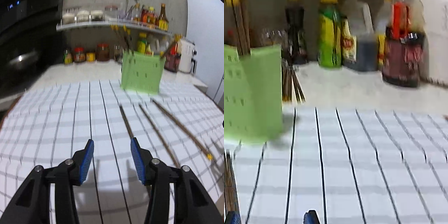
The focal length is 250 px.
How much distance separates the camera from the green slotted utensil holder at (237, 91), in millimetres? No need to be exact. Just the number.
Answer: 331
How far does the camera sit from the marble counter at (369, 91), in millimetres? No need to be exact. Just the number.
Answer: 629
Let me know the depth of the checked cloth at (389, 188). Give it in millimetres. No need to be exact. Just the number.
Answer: 291
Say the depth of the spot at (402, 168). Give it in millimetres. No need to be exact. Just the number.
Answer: 332
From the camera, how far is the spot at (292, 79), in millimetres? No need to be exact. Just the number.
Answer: 665
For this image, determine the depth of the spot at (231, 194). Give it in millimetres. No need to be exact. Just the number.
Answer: 250
